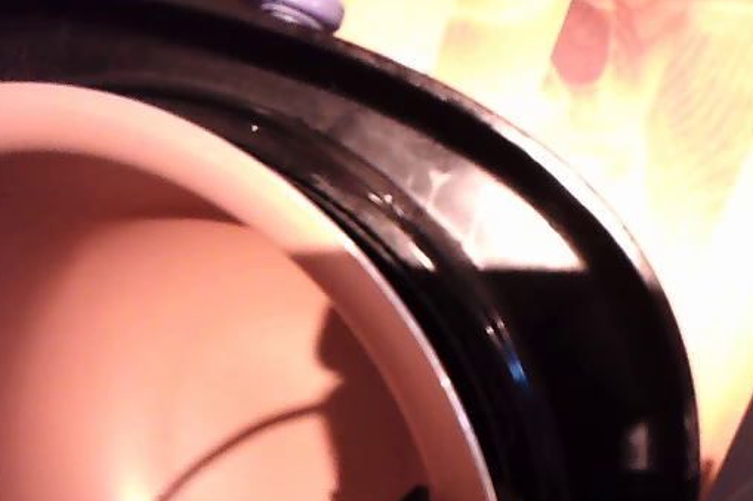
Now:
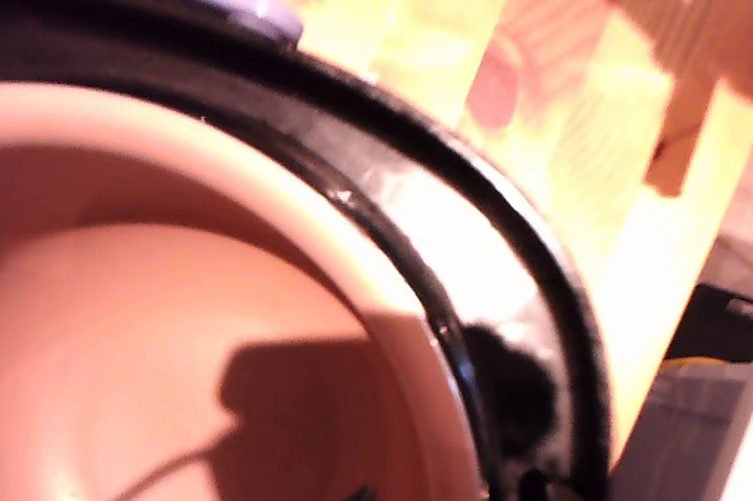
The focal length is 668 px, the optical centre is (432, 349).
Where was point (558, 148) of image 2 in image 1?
[657, 100]
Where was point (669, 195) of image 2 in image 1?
out of view
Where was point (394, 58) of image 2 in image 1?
[472, 15]
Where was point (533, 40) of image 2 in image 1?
out of view
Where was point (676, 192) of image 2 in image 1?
out of view
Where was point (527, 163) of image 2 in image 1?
[621, 119]
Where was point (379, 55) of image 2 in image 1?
[456, 13]
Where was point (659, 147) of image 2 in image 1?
out of view
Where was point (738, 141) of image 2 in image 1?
out of view
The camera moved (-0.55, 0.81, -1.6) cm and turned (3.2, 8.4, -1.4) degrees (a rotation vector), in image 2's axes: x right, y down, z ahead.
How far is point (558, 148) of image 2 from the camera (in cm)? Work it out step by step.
Same point in image 1: (657, 100)
Lens distortion: small
With the camera's turn undone = (657, 100) rotated by (-3.2, -8.4, 1.4) degrees = (554, 154)
Parallax in y = 154 - 148 = 6 px, too small to triangulate
Depth: about 34.0 cm
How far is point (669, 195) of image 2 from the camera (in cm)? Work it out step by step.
Same point in image 1: out of view, so can't triangulate
Depth: about 34.1 cm
